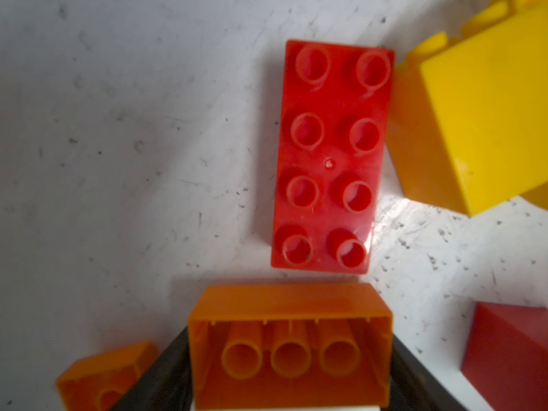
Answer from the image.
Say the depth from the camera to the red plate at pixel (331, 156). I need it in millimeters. 68
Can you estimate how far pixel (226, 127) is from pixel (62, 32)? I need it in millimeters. 64
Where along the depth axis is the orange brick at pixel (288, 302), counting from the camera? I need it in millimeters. 79
